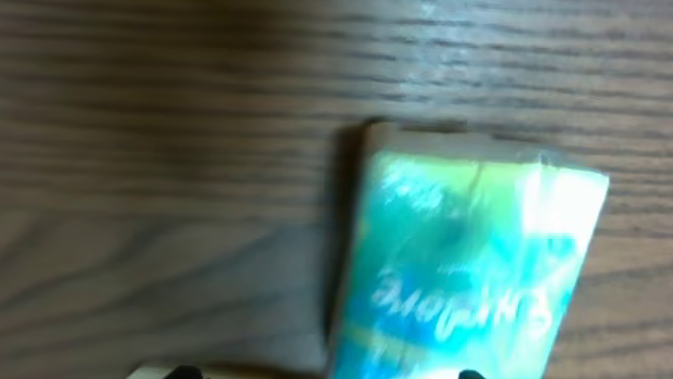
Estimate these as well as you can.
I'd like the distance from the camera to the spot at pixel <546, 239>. Estimated at 10.8 centimeters.
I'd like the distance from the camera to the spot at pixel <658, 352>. Estimated at 14.5 centimeters.
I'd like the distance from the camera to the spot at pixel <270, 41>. Estimated at 11.3 centimeters.
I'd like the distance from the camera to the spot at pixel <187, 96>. Estimated at 11.6 centimeters.
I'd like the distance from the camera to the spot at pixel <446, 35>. Estimated at 11.4 centimeters.
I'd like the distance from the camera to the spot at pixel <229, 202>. Estimated at 12.4 centimeters.
